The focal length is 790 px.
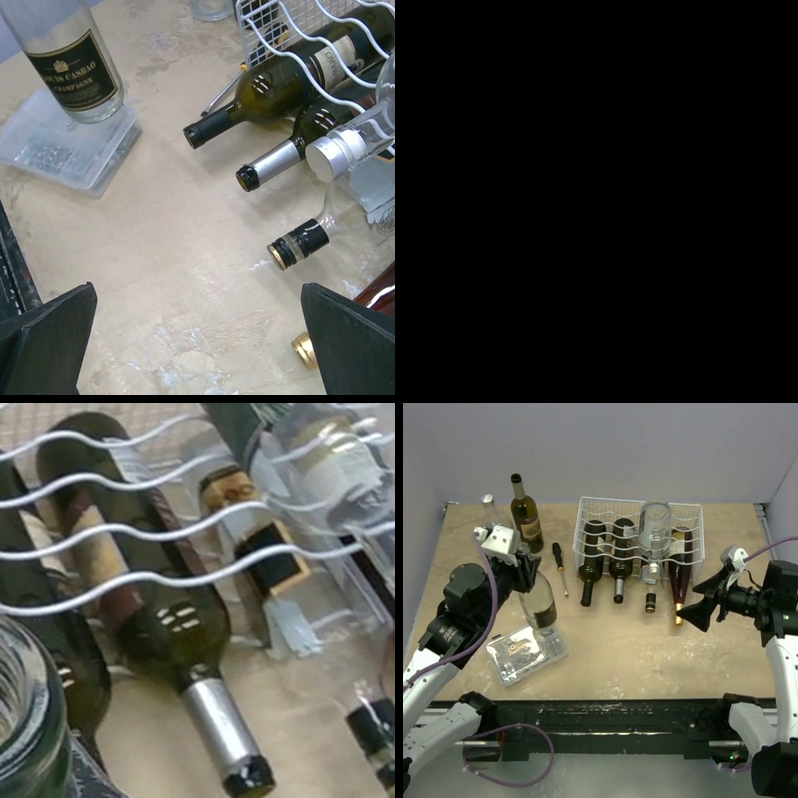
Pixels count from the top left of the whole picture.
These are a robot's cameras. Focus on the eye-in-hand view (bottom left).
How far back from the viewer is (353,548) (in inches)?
20.31

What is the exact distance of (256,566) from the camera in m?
0.539

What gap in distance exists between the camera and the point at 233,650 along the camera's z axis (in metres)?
0.579

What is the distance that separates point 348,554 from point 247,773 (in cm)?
15.1

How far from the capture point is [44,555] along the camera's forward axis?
0.454 m

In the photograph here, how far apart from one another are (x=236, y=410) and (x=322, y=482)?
0.069 meters

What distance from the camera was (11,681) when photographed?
0.344ft

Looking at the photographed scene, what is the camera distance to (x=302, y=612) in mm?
540

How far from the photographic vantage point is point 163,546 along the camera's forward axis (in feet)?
1.675

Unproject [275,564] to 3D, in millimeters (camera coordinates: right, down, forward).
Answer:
(46, -23, 538)

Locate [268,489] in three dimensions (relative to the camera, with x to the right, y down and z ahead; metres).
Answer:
(0.037, -0.064, 0.483)

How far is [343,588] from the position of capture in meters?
0.538

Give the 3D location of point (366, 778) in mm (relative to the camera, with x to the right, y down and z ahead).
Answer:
(103, 114, 546)

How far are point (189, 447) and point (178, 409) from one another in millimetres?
77

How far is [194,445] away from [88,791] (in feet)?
1.667

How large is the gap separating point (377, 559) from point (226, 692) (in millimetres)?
113

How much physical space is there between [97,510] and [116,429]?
7.6cm

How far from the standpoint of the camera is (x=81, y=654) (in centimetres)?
45.7
